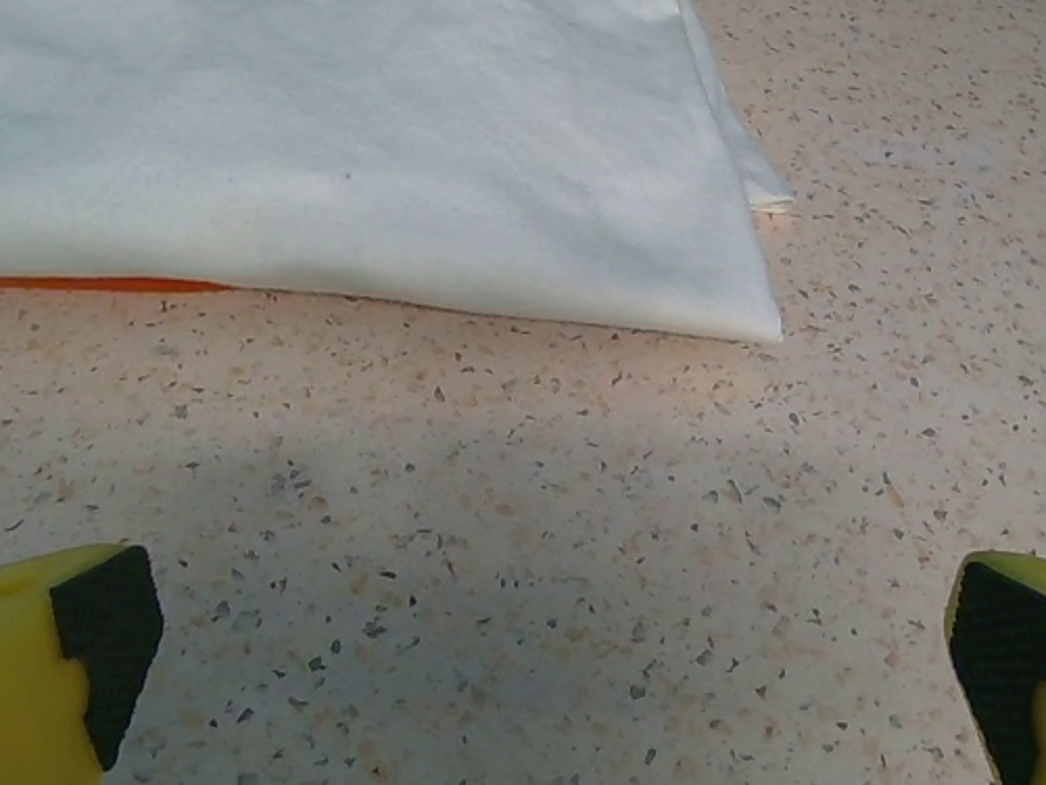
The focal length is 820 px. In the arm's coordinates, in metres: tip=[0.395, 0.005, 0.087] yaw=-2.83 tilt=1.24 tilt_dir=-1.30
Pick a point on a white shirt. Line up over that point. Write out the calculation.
White shirt: at (287, 67)
Where the gripper would land: (491, 765)
Offset right in the picture ~ -0.067 m
Offset up in the picture ~ 0.152 m
Picture right, in the arm's axes = (cos(yaw), sin(yaw)) = (cos(-2.83), sin(-2.83)) = (-0.952, -0.307)
Picture up, in the arm's axes = (-sin(yaw), cos(yaw)) = (0.307, -0.952)
Move = offset right * picture right + offset up * picture up = -0.067 * (-0.952, -0.307) + 0.152 * (0.307, -0.952) = (0.110, -0.124) m
Goal = tip + move = (0.395, 0.005) + (0.110, -0.124) = (0.505, -0.119) m
Distance to move = sqrt(0.110**2 + (-0.124)**2) = 0.166 m
Lined up already (within 0.02 m)? 0.166 >= 0.02, so no
